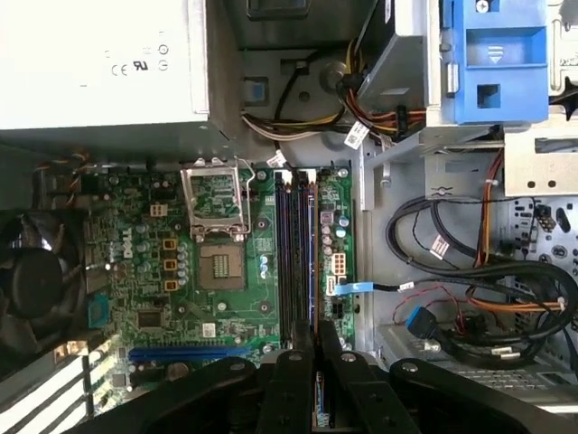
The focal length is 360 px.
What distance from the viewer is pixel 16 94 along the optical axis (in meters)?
0.173

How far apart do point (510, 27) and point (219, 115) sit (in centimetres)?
14.8

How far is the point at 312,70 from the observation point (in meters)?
0.323

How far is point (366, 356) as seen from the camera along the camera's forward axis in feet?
0.408

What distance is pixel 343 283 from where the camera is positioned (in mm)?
308

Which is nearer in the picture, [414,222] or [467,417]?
[467,417]

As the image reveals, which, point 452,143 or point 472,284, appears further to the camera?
point 472,284

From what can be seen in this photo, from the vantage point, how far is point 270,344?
12.78 inches

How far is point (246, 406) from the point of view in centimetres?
10.4

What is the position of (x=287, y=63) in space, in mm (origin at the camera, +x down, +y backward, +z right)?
(-142, -323, -2)

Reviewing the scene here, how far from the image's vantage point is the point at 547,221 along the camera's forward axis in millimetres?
285

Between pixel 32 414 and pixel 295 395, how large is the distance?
10.67 inches

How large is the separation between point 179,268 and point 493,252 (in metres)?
0.291

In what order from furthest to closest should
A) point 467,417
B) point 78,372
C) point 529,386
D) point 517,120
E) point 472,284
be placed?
point 78,372, point 472,284, point 529,386, point 517,120, point 467,417

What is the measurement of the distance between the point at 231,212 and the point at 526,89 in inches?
9.07

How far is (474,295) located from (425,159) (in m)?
0.143

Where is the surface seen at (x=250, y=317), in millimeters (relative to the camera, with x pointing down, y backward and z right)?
(88, -323, -35)

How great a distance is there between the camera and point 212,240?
1.045ft

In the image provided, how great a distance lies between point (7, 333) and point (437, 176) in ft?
0.979

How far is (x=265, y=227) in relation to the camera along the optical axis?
31.9 centimetres

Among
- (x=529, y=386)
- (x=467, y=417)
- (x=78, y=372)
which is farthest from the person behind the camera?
(x=78, y=372)

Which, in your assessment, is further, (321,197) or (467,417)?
(321,197)

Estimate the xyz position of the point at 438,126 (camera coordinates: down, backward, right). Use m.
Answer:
(-0.046, -0.173, 0.073)
